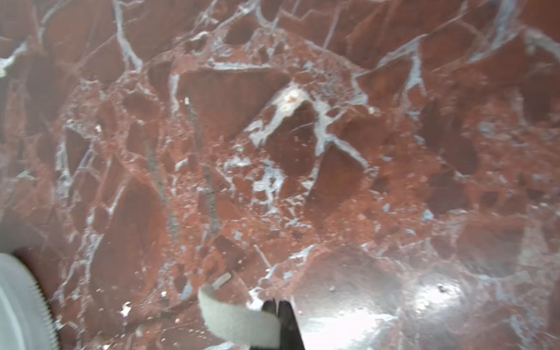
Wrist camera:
point (31, 104) or point (476, 320) nearer camera - point (476, 320)
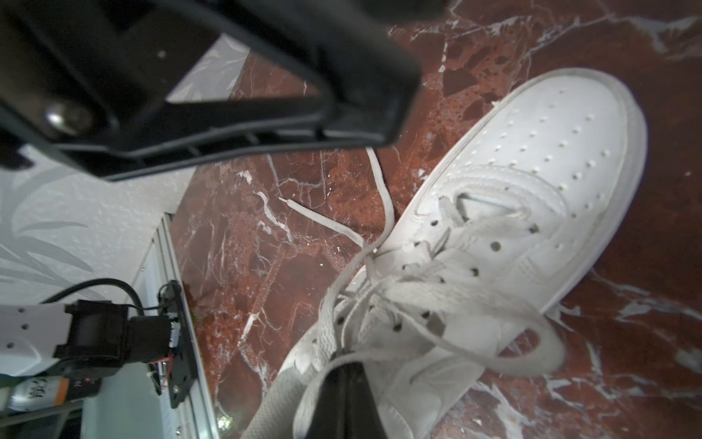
point (611, 15) or point (529, 22) nearer camera - point (611, 15)
